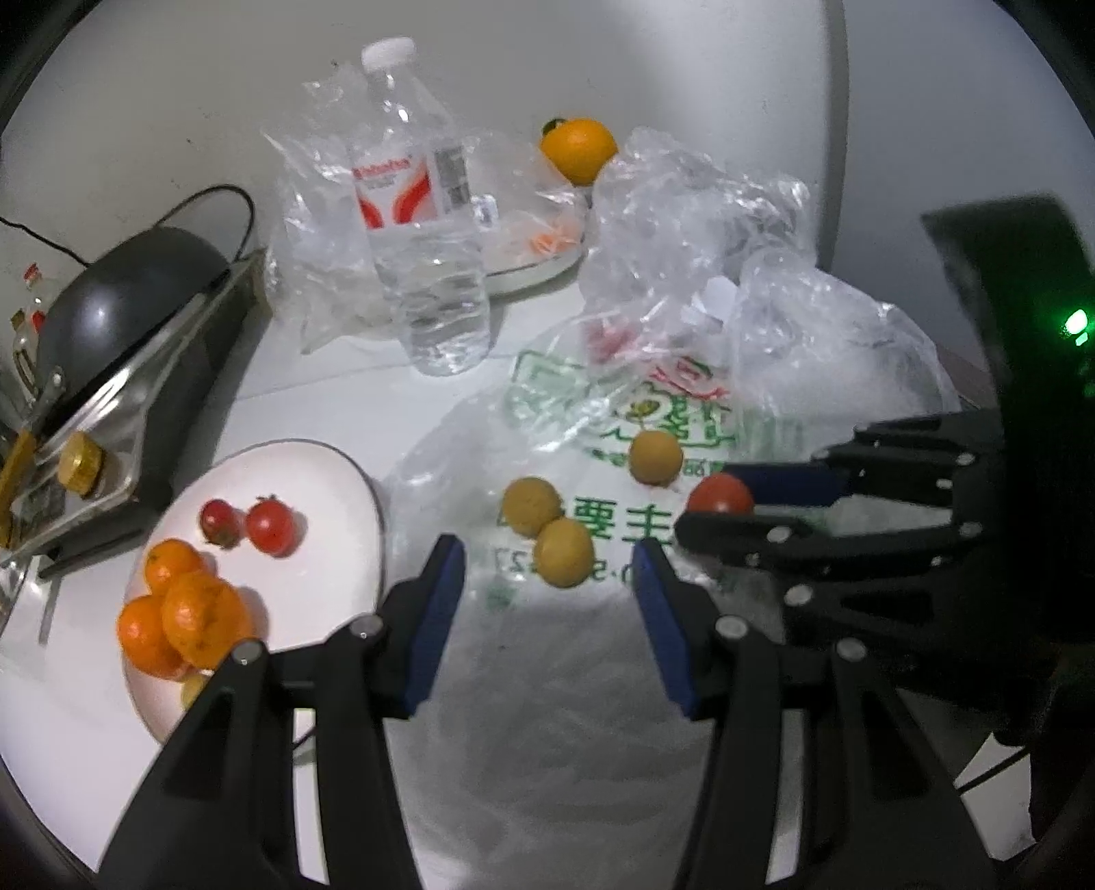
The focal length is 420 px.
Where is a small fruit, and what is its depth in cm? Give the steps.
Pixel: (655, 459)
Opposite edges: (628, 458), (684, 458)
Size in the image = 684 - 628 = 56 px
True size ≈ 2.7 cm
Depth = focal length · true size / size in the image = 420 · 2.7 / 56 = 20.2 cm
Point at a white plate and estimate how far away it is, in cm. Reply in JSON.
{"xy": [302, 594], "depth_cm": 16.3}
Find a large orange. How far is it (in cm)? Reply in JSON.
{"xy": [207, 616], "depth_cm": 11.6}
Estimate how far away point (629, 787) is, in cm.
10.5
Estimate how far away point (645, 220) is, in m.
0.211
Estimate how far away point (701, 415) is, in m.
0.226
